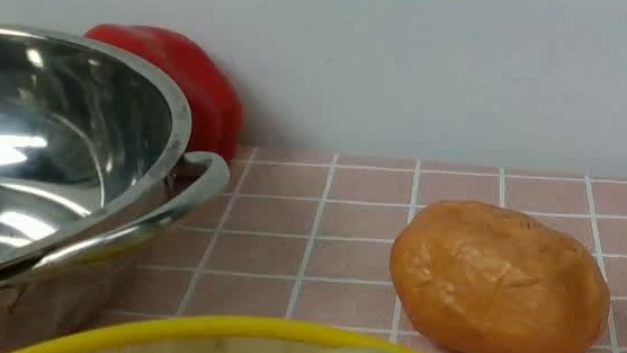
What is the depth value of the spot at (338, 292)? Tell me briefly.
The spot at (338, 292) sits about 18.5 inches away.
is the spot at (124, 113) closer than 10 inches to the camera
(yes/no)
No
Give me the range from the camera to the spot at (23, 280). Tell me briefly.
Close to 14.3 inches.
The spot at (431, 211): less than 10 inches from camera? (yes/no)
No
